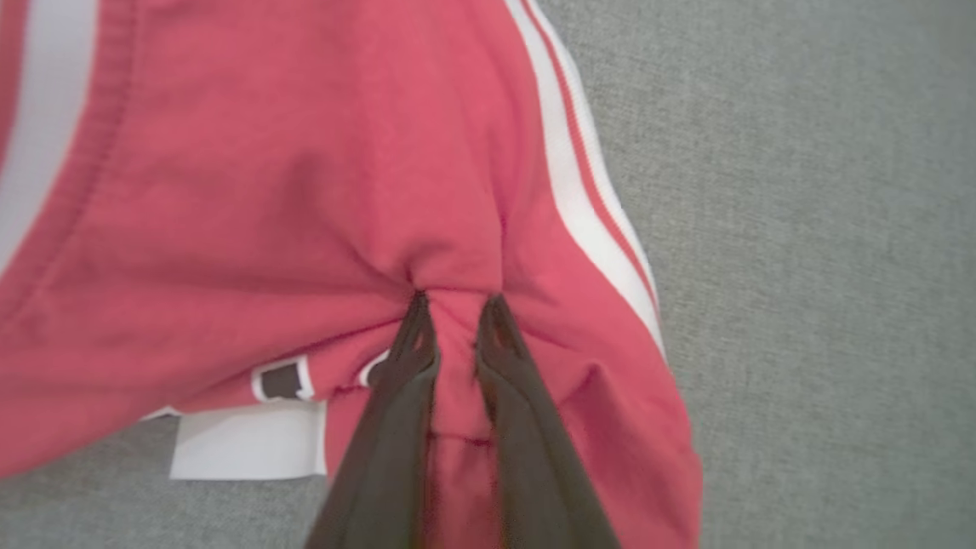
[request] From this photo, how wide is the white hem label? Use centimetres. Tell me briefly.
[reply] 1.8cm wide.
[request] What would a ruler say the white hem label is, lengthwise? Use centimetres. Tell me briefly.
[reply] My estimate is 3.4cm.
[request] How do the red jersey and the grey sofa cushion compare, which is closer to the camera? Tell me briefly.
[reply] The red jersey is nearer.
